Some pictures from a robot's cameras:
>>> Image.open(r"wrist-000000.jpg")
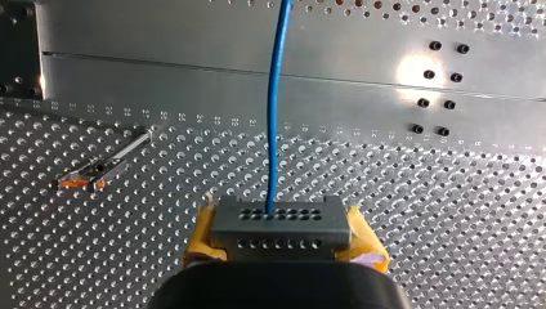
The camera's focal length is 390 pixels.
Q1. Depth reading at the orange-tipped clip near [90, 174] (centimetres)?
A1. 31cm.

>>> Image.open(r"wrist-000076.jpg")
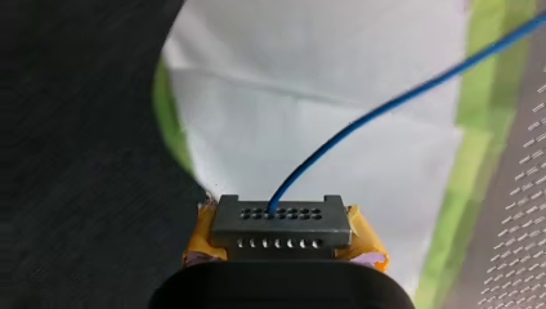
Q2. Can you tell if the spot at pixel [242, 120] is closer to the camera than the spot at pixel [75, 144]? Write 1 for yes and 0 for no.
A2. 0

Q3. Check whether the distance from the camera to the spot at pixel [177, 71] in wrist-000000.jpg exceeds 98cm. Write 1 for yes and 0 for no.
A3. 0

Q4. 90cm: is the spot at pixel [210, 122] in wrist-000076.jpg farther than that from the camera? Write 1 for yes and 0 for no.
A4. 0

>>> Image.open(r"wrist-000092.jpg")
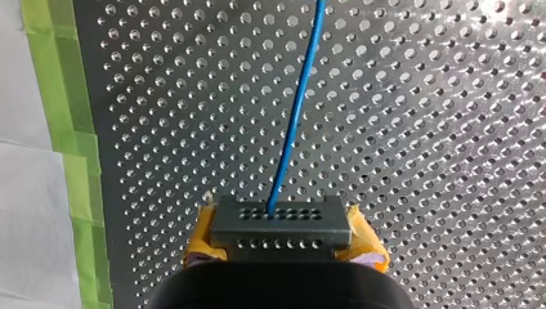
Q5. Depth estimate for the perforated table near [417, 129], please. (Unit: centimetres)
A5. 35cm.

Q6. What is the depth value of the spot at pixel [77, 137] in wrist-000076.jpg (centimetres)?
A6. 45cm.

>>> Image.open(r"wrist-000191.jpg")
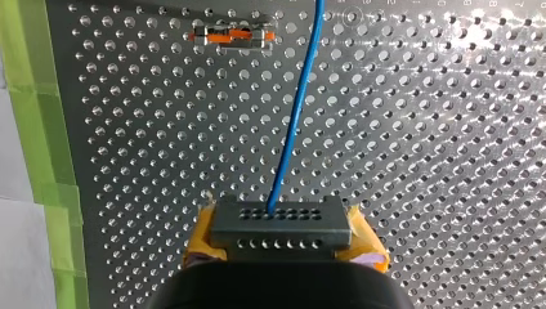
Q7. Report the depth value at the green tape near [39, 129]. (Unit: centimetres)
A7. 38cm.

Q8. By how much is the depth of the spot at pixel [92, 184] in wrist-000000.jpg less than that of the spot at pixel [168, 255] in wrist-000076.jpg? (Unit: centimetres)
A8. 27cm.

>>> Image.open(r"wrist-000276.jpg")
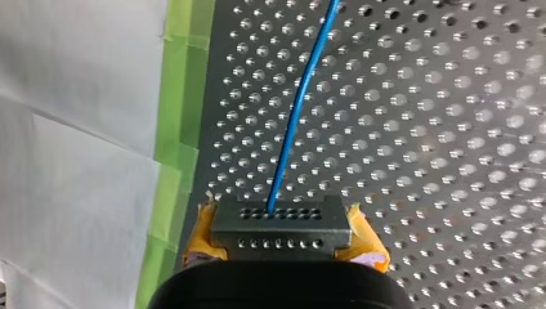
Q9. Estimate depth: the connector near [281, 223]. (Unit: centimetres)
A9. 12cm.

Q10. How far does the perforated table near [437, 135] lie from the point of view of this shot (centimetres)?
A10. 29cm.

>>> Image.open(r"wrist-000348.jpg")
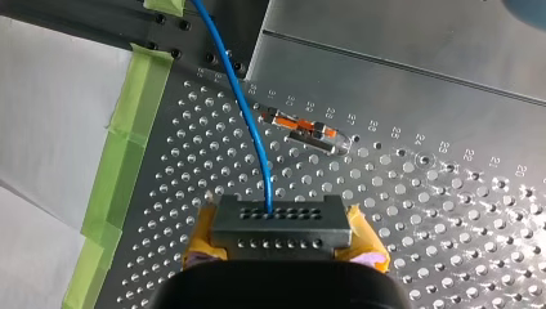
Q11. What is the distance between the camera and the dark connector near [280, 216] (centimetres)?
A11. 13cm.

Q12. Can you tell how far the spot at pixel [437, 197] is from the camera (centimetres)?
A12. 33cm.

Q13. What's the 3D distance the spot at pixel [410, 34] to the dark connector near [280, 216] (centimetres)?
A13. 27cm.

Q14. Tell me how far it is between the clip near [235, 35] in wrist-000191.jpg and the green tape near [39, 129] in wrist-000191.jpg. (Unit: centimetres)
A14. 29cm.

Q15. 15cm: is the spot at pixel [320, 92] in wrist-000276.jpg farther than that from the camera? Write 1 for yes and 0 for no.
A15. 1

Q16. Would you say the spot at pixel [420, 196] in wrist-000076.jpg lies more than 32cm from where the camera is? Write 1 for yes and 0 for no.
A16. 1

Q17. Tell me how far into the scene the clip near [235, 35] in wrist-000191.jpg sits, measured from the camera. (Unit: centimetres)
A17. 18cm.

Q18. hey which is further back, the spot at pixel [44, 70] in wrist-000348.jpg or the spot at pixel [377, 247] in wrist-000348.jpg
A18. The spot at pixel [44, 70] in wrist-000348.jpg.

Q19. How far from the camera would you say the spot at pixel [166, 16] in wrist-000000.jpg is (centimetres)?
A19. 40cm.

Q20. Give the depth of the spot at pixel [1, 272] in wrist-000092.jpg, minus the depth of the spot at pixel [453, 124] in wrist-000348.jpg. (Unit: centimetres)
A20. 19cm.

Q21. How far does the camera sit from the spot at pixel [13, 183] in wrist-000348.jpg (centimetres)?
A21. 47cm.

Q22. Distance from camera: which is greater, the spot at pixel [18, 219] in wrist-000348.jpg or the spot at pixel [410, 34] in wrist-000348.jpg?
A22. The spot at pixel [18, 219] in wrist-000348.jpg.

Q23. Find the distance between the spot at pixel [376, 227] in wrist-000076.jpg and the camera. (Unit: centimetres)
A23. 53cm.

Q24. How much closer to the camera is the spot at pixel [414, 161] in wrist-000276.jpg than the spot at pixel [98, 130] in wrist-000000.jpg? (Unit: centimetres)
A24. 14cm.

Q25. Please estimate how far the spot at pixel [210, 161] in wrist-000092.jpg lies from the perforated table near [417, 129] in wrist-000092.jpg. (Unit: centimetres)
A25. 20cm.

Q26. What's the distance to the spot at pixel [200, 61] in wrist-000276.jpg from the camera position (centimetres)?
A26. 36cm.

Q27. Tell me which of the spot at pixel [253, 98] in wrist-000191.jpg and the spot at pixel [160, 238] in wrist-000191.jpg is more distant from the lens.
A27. The spot at pixel [160, 238] in wrist-000191.jpg.

